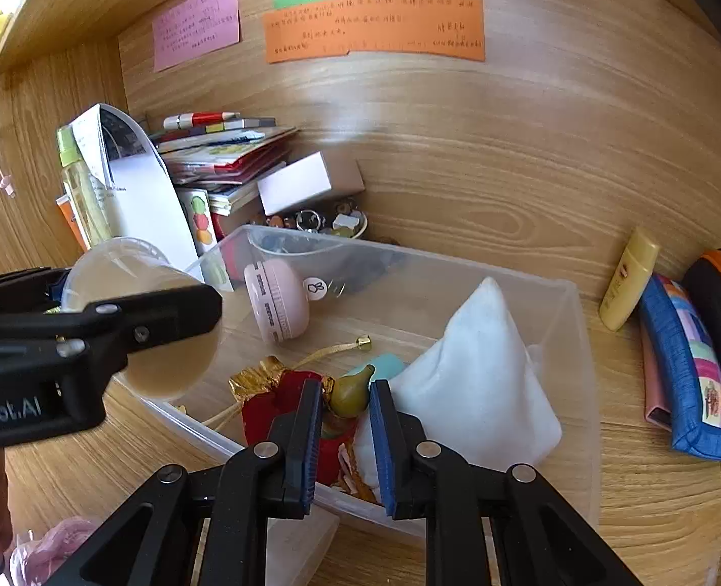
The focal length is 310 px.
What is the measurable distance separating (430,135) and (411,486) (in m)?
0.269

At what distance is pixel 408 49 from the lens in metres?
0.204

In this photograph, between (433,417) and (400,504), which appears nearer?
(400,504)

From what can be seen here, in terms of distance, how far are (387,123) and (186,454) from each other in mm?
309

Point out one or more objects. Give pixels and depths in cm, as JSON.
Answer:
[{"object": "small olive-green pear-shaped trinket", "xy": [353, 394], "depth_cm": 11.1}, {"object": "white cloth pouch", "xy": [479, 382], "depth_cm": 9.8}]

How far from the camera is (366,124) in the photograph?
26.2 cm

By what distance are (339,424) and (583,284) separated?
0.296m

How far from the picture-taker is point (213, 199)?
0.235m

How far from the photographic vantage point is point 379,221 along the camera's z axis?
1.039ft

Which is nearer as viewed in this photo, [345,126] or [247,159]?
[247,159]

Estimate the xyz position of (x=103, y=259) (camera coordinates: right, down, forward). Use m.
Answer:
(-0.100, -0.015, 0.092)

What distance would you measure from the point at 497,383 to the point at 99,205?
15.39 inches

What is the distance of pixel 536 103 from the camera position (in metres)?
0.197

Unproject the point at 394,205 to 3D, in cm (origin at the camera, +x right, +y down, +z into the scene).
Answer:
(3.4, -8.7, 30.2)

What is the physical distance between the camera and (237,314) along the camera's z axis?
0.264m

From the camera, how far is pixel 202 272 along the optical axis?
0.674 feet

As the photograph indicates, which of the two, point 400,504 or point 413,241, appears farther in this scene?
point 413,241

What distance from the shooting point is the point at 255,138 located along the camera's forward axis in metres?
0.239
